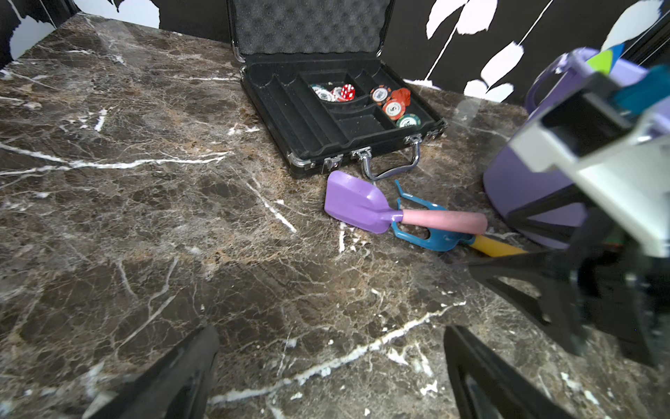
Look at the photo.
The side offset from the fingertips to the black case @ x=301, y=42 works out to 4.6cm to the left.
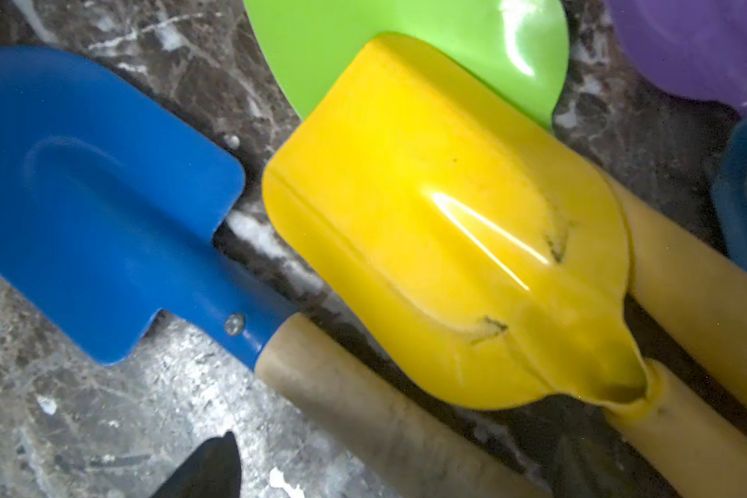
The side offset from the fingertips to the yellow spade works out to 1.7cm to the right.
